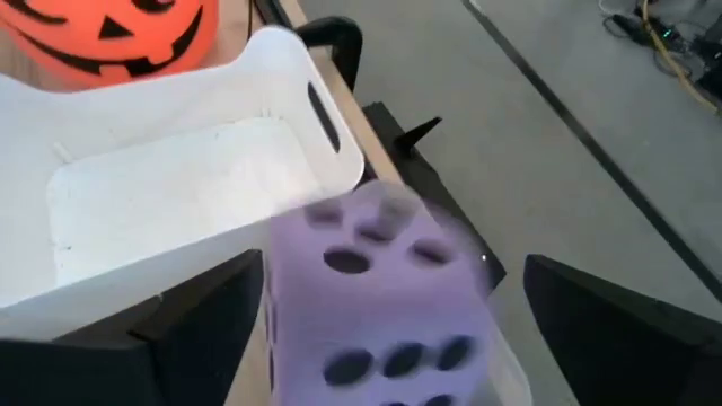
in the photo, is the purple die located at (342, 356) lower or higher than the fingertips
Lower.
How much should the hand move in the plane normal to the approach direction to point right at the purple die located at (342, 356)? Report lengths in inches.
0.7 in left, 2.2 in down.
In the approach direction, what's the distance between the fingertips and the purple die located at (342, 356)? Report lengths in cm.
Roughly 2.4 cm.
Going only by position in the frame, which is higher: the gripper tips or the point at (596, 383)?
The gripper tips.
